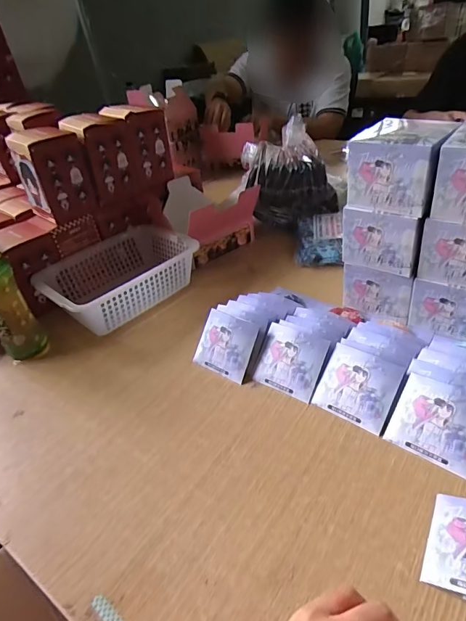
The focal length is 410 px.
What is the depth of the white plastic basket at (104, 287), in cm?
77.8
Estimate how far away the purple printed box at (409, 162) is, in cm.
55.6
